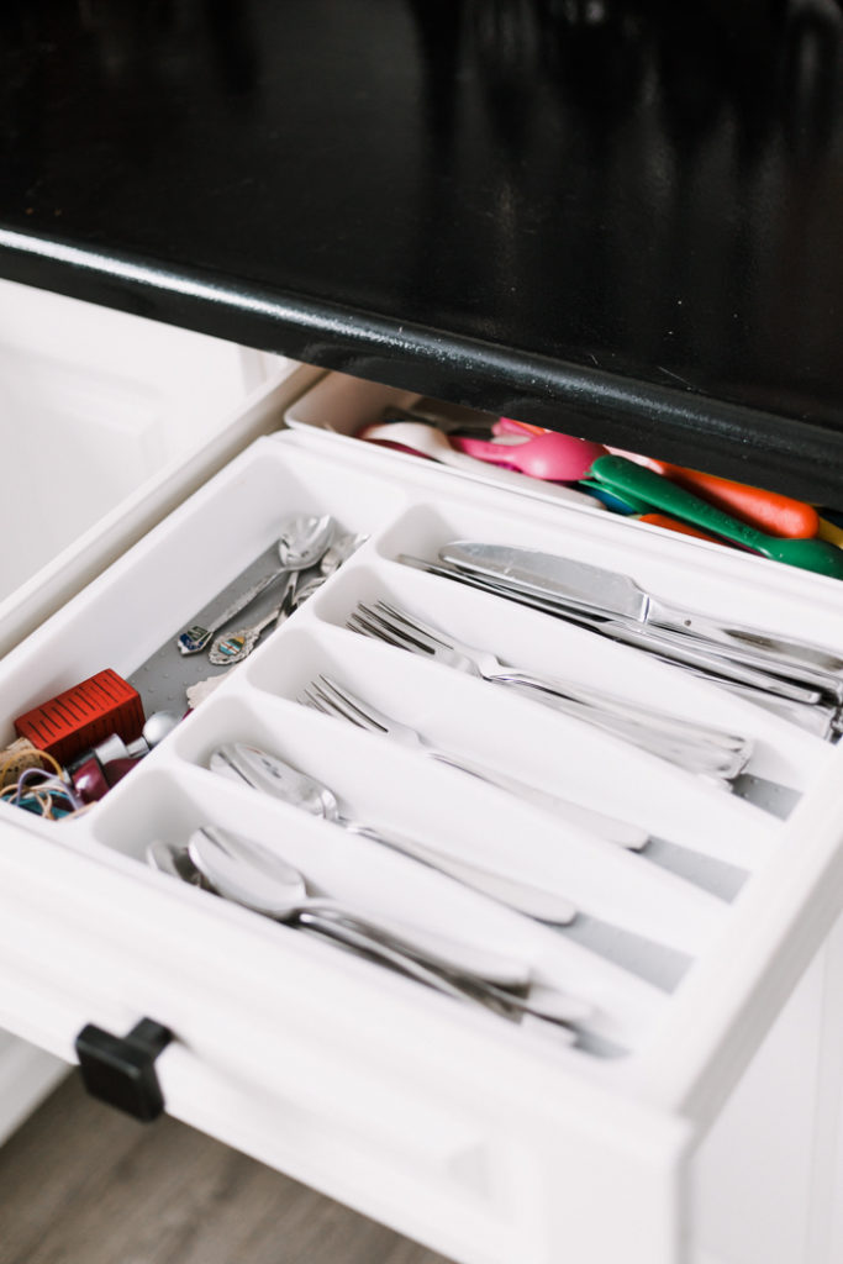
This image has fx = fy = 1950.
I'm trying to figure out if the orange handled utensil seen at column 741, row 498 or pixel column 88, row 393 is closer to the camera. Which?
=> the orange handled utensil seen at column 741, row 498
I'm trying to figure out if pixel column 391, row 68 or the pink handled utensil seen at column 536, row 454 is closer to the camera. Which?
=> the pink handled utensil seen at column 536, row 454
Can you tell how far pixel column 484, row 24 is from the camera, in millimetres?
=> 1242 mm
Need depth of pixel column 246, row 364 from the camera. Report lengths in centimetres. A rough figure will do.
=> 104 cm
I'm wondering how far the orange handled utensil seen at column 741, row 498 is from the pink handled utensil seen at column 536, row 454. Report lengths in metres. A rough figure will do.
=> 0.11 m
